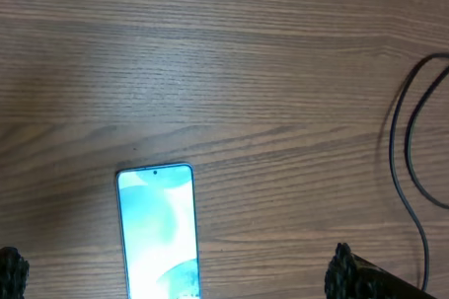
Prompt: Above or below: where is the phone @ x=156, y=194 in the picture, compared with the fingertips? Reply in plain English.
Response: In the picture, the phone @ x=156, y=194 is above the fingertips.

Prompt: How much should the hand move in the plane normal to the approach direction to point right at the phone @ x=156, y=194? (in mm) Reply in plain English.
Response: You'd move 23 millimeters left and 101 millimeters down.

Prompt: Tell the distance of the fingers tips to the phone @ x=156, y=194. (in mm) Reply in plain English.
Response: 217 millimeters.

